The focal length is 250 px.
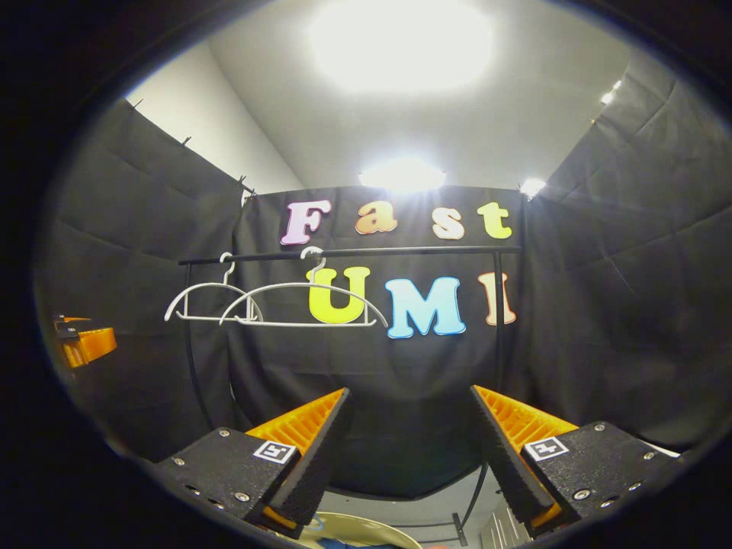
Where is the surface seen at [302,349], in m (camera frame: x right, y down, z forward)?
(-0.310, 0.392, 1.076)

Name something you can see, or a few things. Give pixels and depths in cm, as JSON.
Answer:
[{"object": "rail", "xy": [378, 252], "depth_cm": 53.7}]

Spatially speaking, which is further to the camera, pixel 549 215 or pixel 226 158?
pixel 226 158

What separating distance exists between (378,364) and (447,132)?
2.523m

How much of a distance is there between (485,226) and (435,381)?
3.236 ft

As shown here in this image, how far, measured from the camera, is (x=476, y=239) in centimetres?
121.8

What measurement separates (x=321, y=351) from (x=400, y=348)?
1.186ft

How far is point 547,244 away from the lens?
93.2cm

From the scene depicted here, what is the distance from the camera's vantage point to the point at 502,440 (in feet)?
0.223

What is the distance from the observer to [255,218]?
54.75 inches

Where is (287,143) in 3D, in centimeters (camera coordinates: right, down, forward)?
(-101.0, -172.6, 240.1)

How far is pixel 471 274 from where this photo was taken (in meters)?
1.129

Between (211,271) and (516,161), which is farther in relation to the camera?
(516,161)

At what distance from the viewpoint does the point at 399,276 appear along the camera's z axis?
117.1 cm

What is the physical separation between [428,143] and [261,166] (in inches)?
74.77

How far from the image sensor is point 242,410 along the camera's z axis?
1051 mm

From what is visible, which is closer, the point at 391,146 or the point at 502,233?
the point at 502,233

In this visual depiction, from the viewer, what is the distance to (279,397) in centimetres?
102.1
